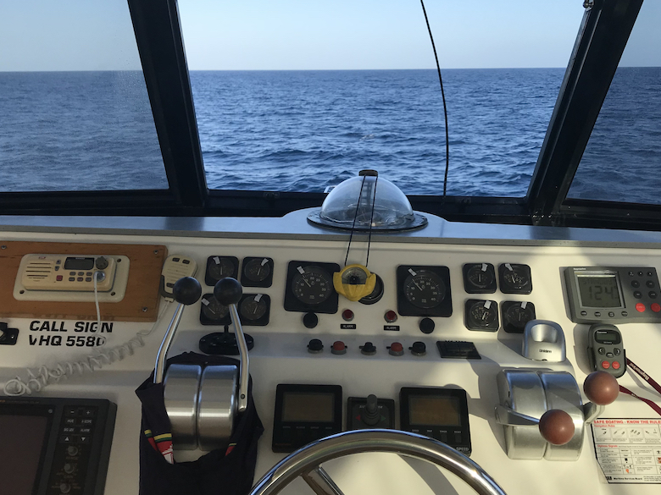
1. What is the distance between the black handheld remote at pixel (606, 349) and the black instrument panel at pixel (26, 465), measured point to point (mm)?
About 836 mm.
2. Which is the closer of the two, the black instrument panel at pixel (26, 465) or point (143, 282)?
The black instrument panel at pixel (26, 465).
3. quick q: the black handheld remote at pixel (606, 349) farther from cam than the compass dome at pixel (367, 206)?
No.
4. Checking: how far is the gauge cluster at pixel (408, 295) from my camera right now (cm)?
About 95.0 cm.
